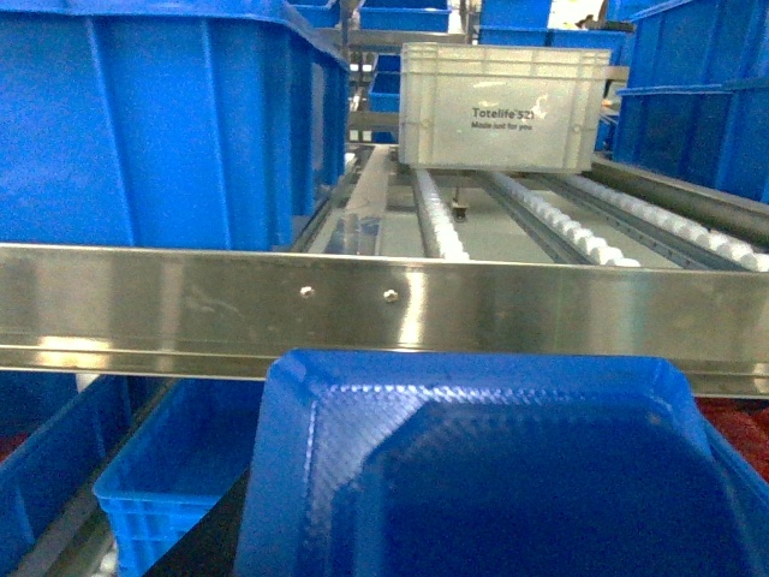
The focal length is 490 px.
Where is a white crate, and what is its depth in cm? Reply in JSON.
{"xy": [482, 107], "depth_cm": 91.8}
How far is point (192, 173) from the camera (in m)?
0.32
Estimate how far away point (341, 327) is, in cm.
33.4
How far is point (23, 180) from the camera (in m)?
0.32
